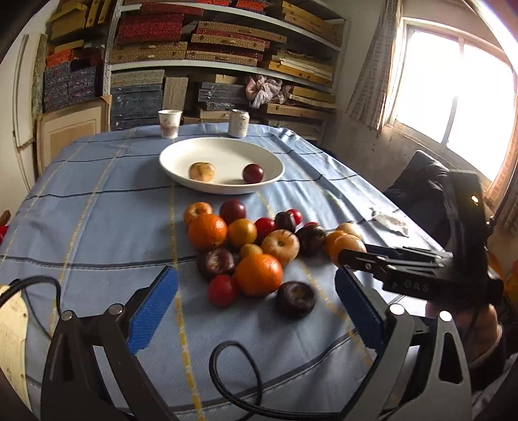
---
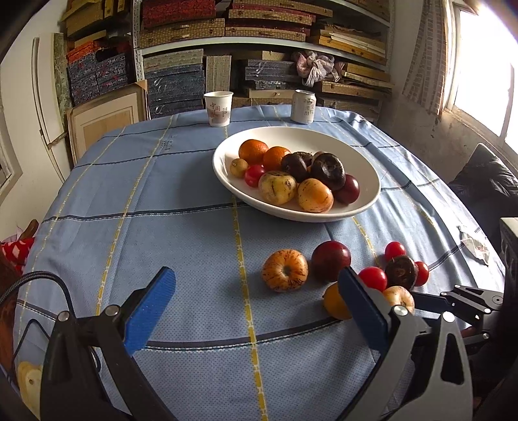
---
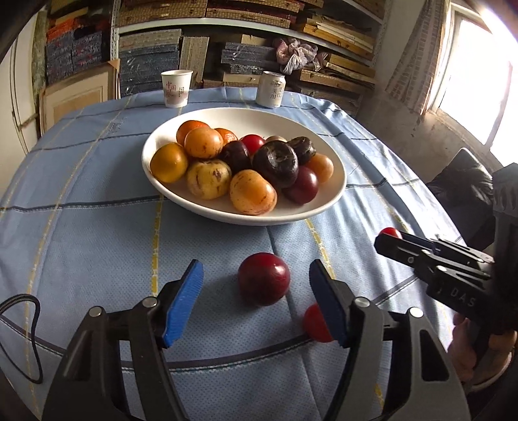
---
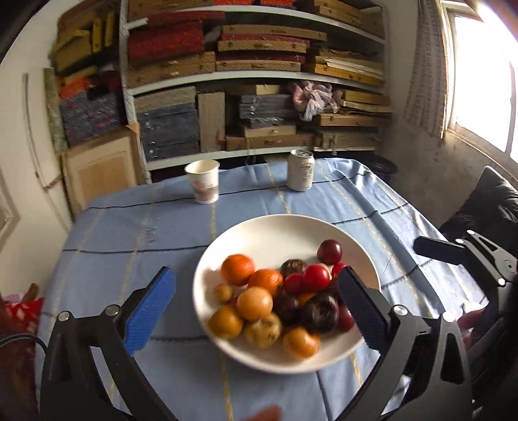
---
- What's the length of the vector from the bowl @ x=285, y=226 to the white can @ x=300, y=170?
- around 165 millimeters
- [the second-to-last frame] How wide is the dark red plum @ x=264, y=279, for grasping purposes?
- around 36 millimeters
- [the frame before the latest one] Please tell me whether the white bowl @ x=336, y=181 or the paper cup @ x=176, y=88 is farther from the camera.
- the paper cup
